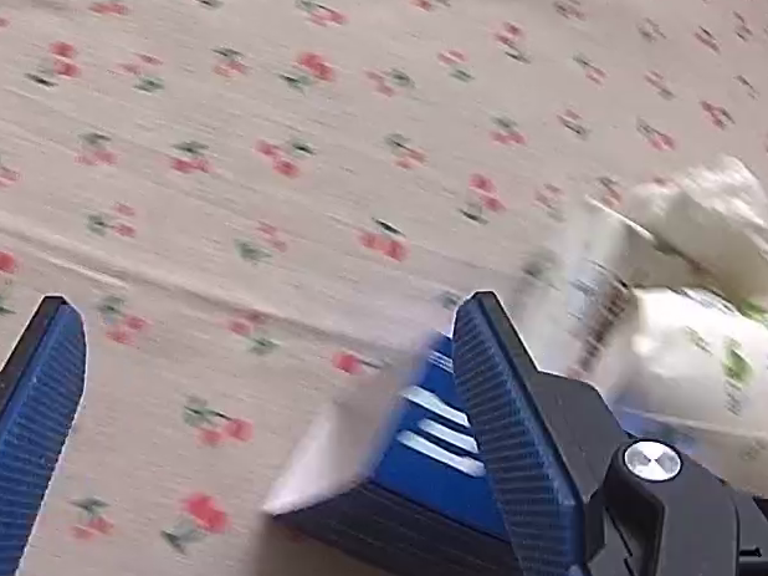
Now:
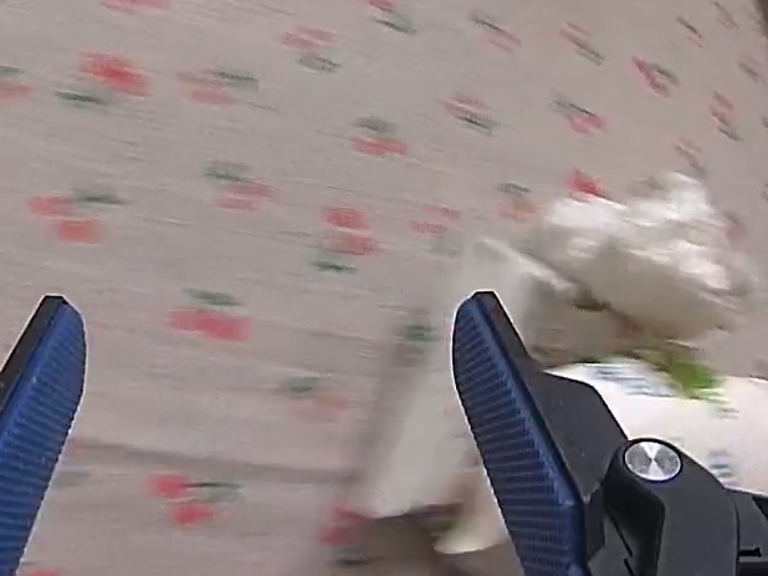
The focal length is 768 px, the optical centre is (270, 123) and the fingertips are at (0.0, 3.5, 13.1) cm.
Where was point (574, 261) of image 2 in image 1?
[653, 218]
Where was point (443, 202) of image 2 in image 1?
[552, 182]
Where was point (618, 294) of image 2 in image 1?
[688, 243]
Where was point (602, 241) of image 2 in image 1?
[674, 199]
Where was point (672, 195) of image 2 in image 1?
[729, 171]
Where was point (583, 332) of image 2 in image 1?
[663, 271]
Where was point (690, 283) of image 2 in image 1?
[744, 226]
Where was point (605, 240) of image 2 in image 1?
[677, 197]
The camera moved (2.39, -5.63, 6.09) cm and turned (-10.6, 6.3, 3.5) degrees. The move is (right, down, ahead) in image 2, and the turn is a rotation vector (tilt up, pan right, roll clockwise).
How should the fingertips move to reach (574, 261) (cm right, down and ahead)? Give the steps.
Same point in image 1: (653, 218)
Lens distortion: large, but it mostly cancels out here
Without the rotation = (653, 218) rotated by (10.6, -6.3, -3.5) degrees = (552, 54)
Disparity in y = 54 - 261 = -207 px
Pixels from centre = 54 - 123 = -69 px
Depth = (focal length * move down - pixels from centre * move ahead) / disparity = (768 * (-5.63) - (-69) * 6.09) / (-207) = (-4323.84 - (-420.21)) / (-207) = -3903.63 / (-207) = 18.9 cm
Right of the camera ≈ 8.0 cm
Down from the camera ≈ 3.6 cm
Offset = (right, down, depth) - fingertips = (8.0, 3.6, 18.9) - (0.0, 3.5, 13.1) = (8.0, 0.1, 5.8) cm
Would closing now pinch that exact spot? no
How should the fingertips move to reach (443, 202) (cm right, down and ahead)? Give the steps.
Same point in image 1: (552, 182)
Lens distortion: small
Without the rotation = (552, 182) rotated by (10.6, -6.3, -3.5) degrees = (459, 25)
Disparity in y = 25 - 202 = -177 px
Pixels from centre = 25 - 123 = -98 px
Depth = (focal length * move down - pixels from centre * move ahead) / disparity = (768 * (-5.63) - (-98) * 6.09) / (-177) = (-4323.84 - (-596.82)) / (-177) = -3727.02 / (-177) = 21.1 cm
Right of the camera = (x - centre x) * depth / focal length = (443 - 270) * 21.1 / 768 = 4.8 cm
Down from the camera = (y - centre y) * depth / focal length = (202 - 123) * 21.1 / 768 = 2.2 cm
Offset = (right, down, depth) - fingertips = (4.8, 2.2, 21.1) - (0.0, 3.5, 13.1) = (4.8, -1.3, 8.0) cm
Would closing now pinch that exact spot? no
